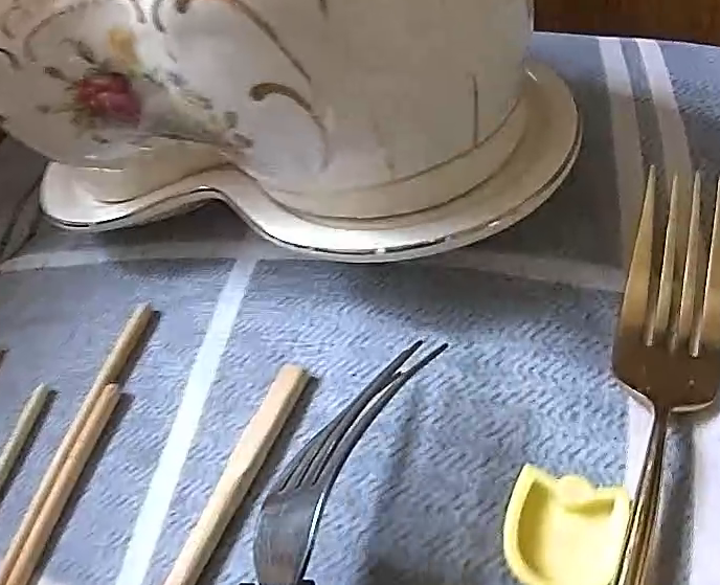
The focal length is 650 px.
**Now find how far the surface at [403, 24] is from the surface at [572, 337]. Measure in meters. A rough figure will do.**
Close to 0.08 metres.

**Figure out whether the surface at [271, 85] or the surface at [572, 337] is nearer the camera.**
The surface at [271, 85], it seems.

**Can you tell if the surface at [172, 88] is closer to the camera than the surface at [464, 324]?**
Yes.

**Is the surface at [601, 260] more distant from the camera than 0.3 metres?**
No.

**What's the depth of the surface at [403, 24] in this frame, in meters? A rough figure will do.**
Estimated at 0.11 metres.

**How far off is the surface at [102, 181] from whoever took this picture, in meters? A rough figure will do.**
About 0.19 metres.

